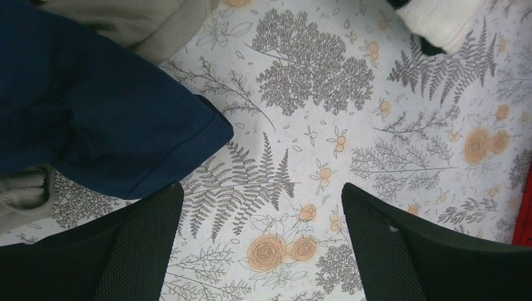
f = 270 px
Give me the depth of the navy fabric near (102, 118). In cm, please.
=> around 17.9 centimeters
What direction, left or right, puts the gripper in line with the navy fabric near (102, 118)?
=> left
